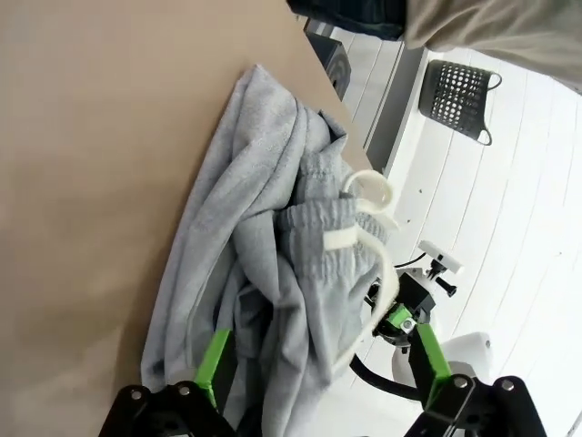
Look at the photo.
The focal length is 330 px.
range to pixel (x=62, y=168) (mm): 81
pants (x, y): (x=263, y=264)
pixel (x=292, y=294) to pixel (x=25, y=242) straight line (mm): 119
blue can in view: no
